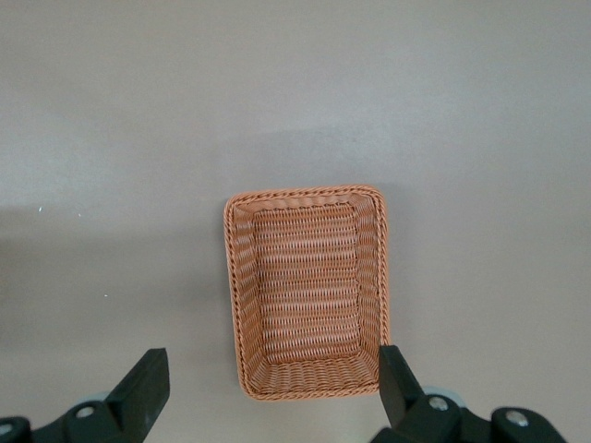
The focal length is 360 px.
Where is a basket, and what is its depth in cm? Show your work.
Location: (307, 248)
Endpoints: (303, 188), (316, 397)
Size in the image = √((316 − 303)² + (397 − 188)²) = 209 px
Physical size ≈ 33.6 cm
Depth = focal length × physical size / size in the image = 360 × 33.6 / 209 = 57.9 cm
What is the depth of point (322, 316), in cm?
61.2
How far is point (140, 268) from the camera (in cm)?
61.2
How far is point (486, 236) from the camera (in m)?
0.597
